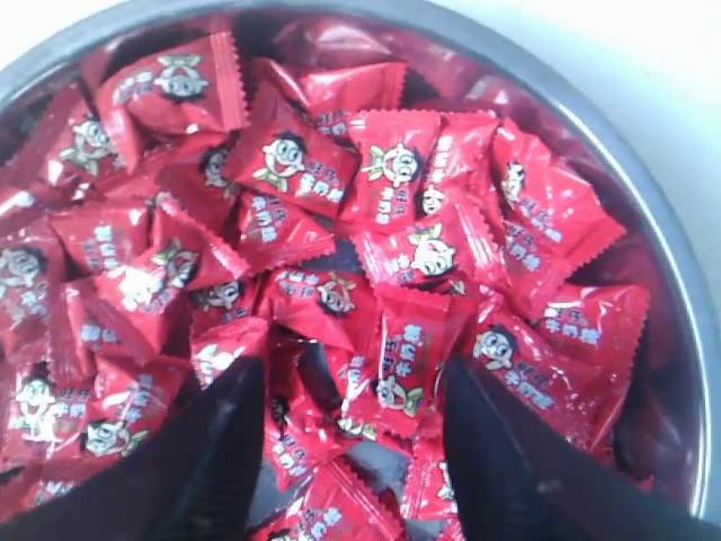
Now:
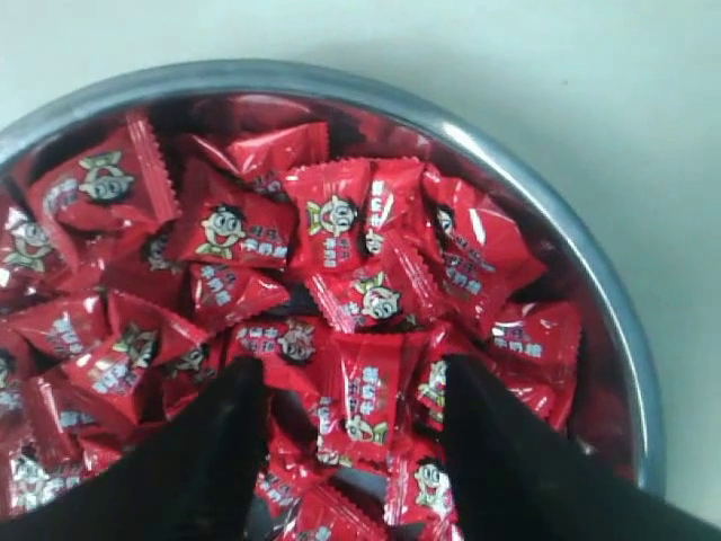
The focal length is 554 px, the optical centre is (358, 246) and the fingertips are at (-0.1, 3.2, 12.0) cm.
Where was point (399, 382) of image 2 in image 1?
[441, 347]
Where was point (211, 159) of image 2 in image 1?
[282, 87]
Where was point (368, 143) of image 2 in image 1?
[442, 99]
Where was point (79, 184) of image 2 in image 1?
[154, 77]
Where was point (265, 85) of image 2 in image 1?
[357, 6]
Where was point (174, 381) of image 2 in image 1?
[204, 314]
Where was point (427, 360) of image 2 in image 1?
[472, 331]
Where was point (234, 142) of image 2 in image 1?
[309, 74]
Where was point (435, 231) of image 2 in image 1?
[498, 197]
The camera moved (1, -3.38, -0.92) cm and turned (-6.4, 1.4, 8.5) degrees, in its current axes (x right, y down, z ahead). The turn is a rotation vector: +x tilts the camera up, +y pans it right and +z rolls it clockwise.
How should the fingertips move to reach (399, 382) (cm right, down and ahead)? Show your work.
Same point in image 1: (441, 347)
Lens distortion: small
Without the rotation = (441, 347) rotated by (6.4, -1.4, -8.5) degrees = (436, 272)
Parallax in y = 272 - 382 = -110 px
Pixels from centre = 272 - 246 = 26 px
Depth = (focal length * move down - pixels from centre * move ahead) / parallax = (554 * (-3.38) - 26 * (-0.92)) / (-110) = (-1872.52 - (-23.92)) / (-110) = -1848.6 / (-110) = 16.8 cm
Right of the camera = (x - centre x) * depth / focal length = (399 - 358) * 16.8 / 554 = 1.2 cm
Down from the camera = (y - centre y) * depth / focal length = (382 - 246) * 16.8 / 554 = 4.1 cm
Offset = (right, down, depth) - fingertips = (1.2, 4.1, 16.8) - (-0.1, 3.2, 12.0) = (1.3, 0.9, 4.8) cm
Would closing now pinch that exact spot? no
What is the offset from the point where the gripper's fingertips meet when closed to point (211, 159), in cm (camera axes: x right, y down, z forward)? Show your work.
Same point in image 1: (282, 87)
Lens distortion: small
Without the rotation = (282, 87) rotated by (6.4, -1.4, -8.5) degrees = (237, 32)
Parallax in y = 32 - 159 = -127 px
Pixels from centre = 32 - 246 = -214 px
Depth = (focal length * move down - pixels from centre * move ahead) / parallax = (554 * (-3.38) - (-214) * (-0.92)) / (-127) = (-1872.52 - 196.88) / (-127) = -2069.4 / (-127) = 16.3 cm
Right of the camera = (x - centre x) * depth / focal length = (211 - 358) * 16.3 / 554 = -4.3 cm
Down from the camera = (y - centre y) * depth / focal length = (159 - 246) * 16.3 / 554 = -2.6 cm
Offset = (right, down, depth) - fingertips = (-4.3, -2.6, 16.3) - (-0.1, 3.2, 12.0) = (-4.2, -5.8, 4.3) cm
Would closing now pinch that exact spot? no
